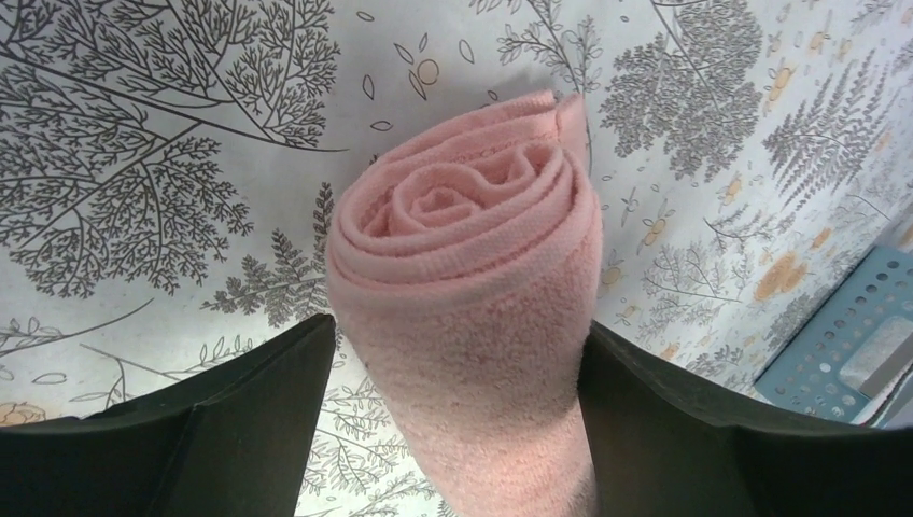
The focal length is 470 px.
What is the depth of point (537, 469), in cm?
14.6
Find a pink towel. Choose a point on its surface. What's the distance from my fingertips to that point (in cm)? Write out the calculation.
Where the fingertips would meet: at (450, 324), depth ≈ 14.9 cm
Pink towel: at (464, 247), depth ≈ 10.7 cm
Ahead = object depth − fingertip depth = 10.7 − 14.9 = -4.2 cm
Right of the fingertips ≈ 0.4 cm
Down from the fingertips ≈ -2.3 cm
Straight-line distance = √(ahead² + right² + down²) = √((-4.2)² + 0.4² + (-2.3)²) = 4.8 cm
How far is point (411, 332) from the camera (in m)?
0.111
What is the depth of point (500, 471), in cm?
14.3
